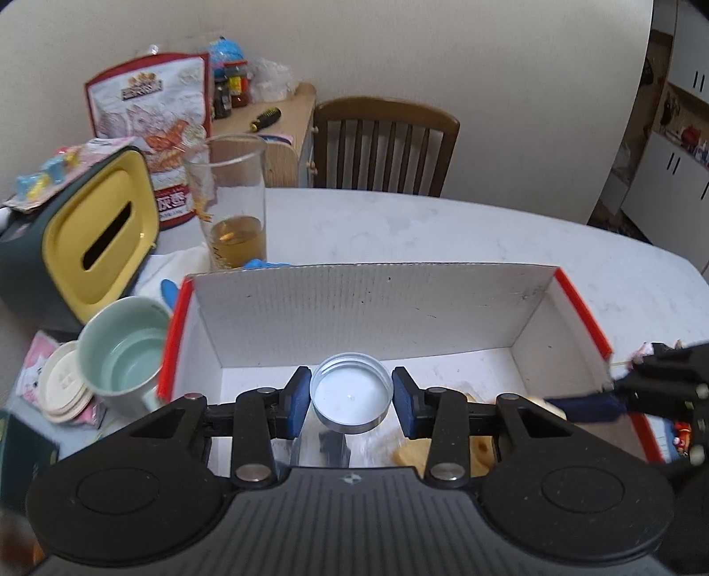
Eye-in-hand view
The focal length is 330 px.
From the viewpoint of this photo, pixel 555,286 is 23.1 centimetres away.
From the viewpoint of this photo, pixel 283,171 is 48.5 centimetres away.
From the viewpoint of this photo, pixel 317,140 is 92.7 centimetres away.
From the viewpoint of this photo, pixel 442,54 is 80.9 centimetres away.
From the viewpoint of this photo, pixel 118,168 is 25.8 centimetres away.
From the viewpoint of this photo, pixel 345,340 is 25.9 centimetres away.
